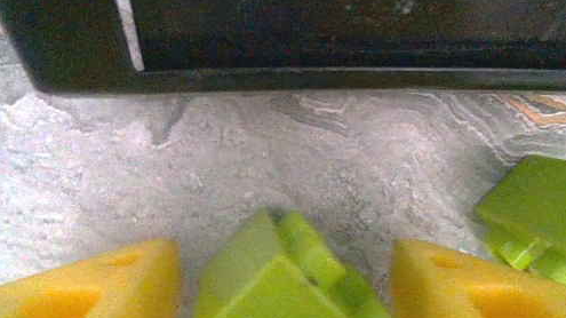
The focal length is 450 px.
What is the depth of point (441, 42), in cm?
6.8
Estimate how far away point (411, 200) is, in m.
0.101
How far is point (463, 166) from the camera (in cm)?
10.2
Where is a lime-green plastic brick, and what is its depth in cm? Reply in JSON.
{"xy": [280, 305], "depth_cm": 6.8}
